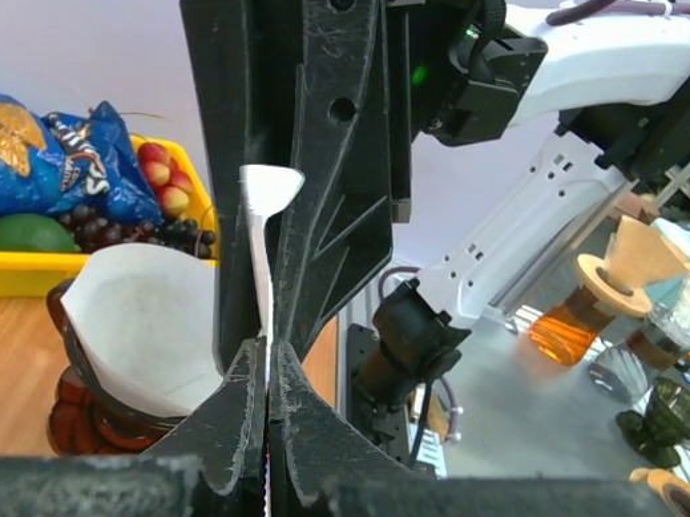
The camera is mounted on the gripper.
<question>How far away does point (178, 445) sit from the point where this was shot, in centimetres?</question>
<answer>It's roughly 7.7 centimetres from the lens.</answer>
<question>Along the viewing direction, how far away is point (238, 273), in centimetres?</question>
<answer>Depth: 16.7 centimetres.</answer>
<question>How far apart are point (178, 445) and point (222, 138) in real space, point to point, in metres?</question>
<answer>Close to 0.123 metres.</answer>
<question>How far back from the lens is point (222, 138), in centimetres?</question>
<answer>18.1 centimetres, roughly.</answer>
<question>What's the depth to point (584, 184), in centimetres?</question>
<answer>I'd estimate 51.4 centimetres.</answer>
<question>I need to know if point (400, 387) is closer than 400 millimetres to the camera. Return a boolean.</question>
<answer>False</answer>
